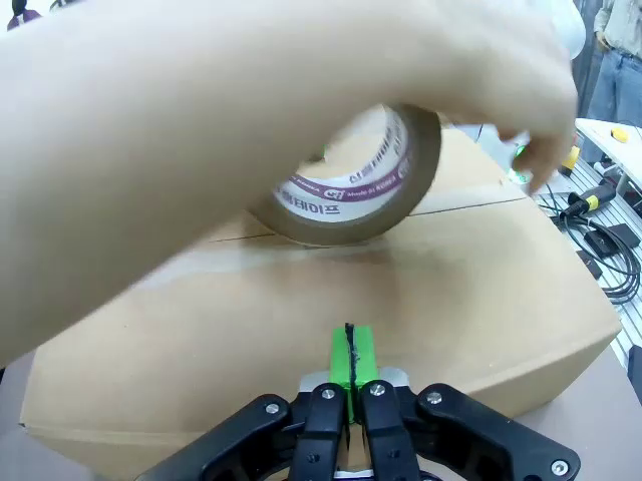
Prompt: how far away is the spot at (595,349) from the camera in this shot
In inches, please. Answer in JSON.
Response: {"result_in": 6.7}

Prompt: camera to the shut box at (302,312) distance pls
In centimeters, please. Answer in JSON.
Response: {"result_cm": 18.8}

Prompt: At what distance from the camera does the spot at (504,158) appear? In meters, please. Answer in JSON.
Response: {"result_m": 0.671}

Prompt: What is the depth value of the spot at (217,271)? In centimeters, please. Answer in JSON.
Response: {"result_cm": 20.9}

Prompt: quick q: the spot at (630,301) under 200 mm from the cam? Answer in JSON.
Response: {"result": false}

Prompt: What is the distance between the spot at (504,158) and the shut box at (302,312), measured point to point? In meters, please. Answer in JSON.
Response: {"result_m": 0.657}

